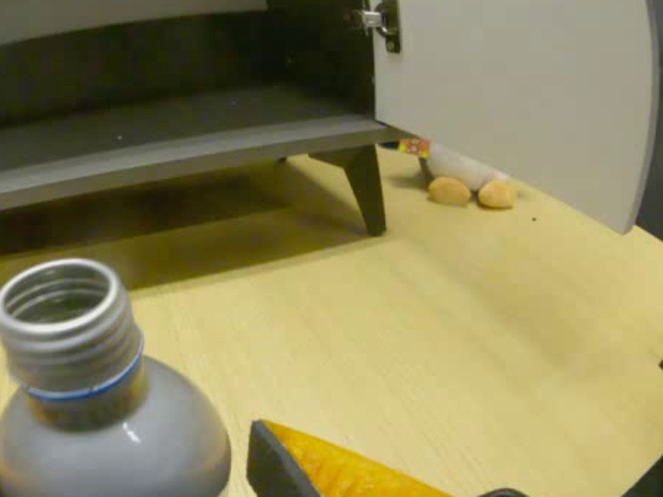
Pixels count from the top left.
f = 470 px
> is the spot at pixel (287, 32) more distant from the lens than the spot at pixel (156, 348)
yep
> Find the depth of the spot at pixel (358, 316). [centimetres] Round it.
36 cm
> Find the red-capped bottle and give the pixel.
not visible
